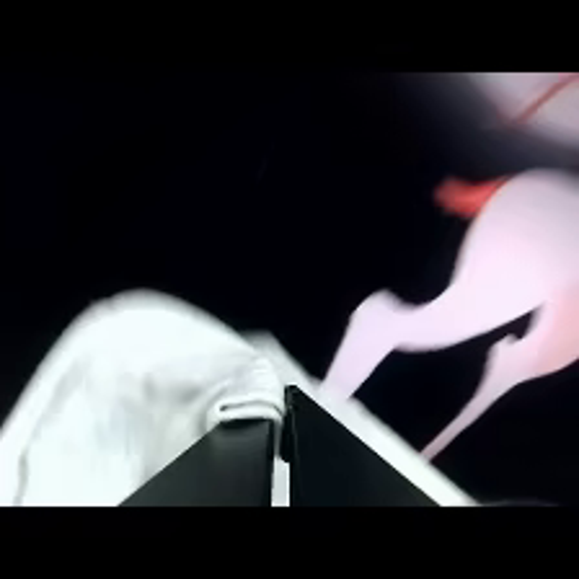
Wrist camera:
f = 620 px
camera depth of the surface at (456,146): 0.424 m
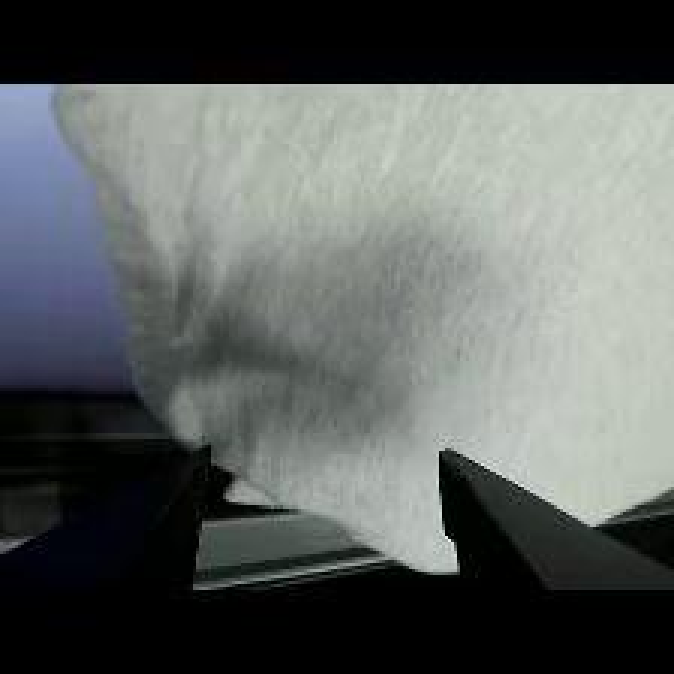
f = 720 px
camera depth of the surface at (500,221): 0.188 m
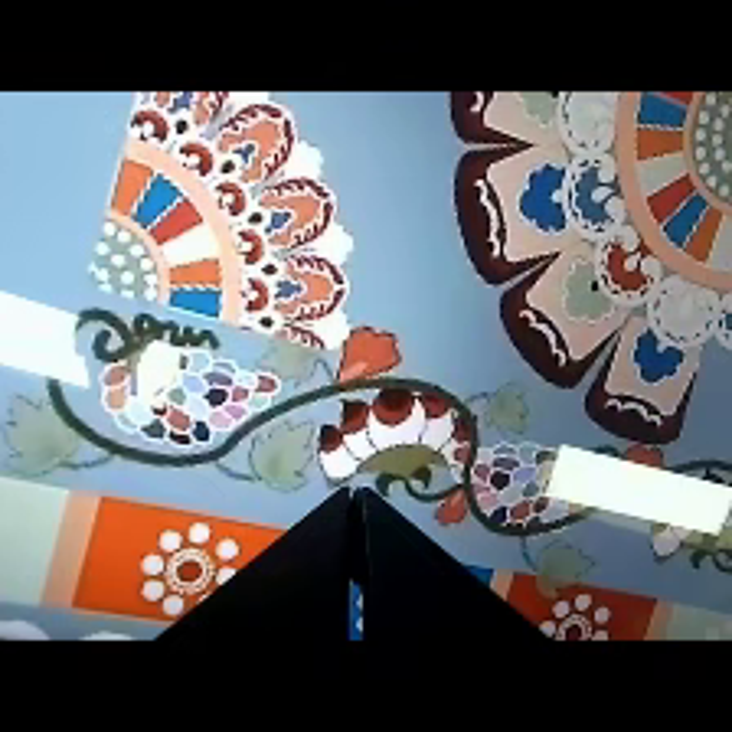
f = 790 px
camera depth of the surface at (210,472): 0.500 m
